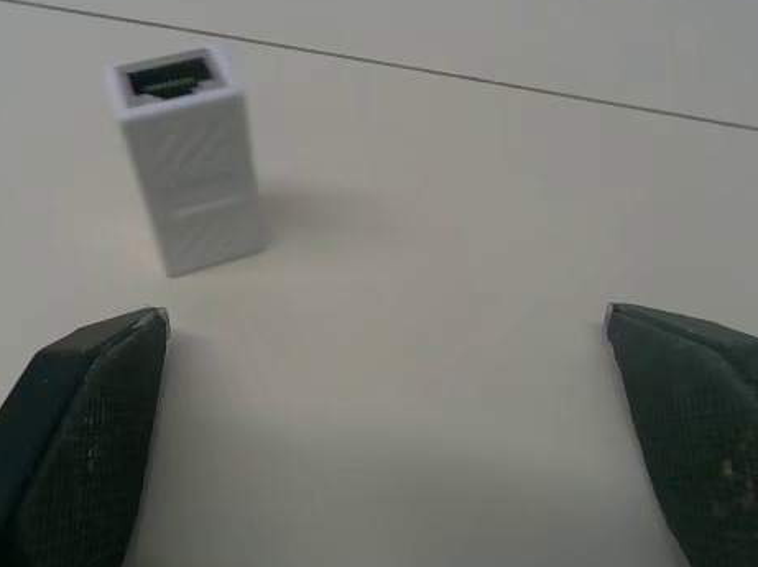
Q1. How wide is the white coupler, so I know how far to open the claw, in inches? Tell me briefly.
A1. Probably around 0.7 inches.

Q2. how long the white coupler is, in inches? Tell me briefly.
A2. around 1.4 inches

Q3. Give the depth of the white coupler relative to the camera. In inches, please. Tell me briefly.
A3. I'd estimate 3.7 inches.

